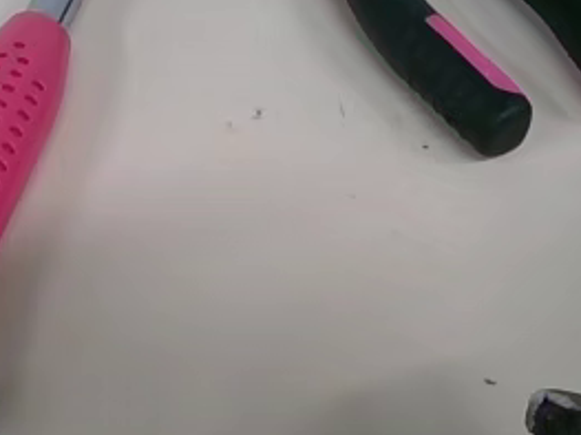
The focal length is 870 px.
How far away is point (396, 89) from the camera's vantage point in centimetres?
19.7

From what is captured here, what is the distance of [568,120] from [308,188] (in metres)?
0.061

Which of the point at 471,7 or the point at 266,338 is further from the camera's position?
the point at 471,7

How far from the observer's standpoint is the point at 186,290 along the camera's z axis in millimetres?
155

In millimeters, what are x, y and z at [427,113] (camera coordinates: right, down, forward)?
(28, -21, 194)

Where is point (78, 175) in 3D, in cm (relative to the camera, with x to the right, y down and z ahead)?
(-4.2, -0.8, 17.0)

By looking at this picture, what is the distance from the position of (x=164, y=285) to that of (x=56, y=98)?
4.6cm

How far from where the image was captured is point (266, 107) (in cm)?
18.9

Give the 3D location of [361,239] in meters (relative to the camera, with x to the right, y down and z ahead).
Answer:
(0.013, 0.004, 0.168)

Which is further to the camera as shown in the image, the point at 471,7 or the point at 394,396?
the point at 471,7

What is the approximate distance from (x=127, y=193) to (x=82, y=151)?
0.014 m

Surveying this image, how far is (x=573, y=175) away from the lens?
0.187 meters

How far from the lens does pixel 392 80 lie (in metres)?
0.199

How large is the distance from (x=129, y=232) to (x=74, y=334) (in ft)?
0.080

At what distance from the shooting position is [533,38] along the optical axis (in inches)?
8.41

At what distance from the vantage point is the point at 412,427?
141mm

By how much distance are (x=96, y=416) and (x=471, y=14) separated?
134 millimetres

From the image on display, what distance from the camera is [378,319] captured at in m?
0.156

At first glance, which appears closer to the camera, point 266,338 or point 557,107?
point 266,338

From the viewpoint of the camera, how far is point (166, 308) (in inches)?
5.99
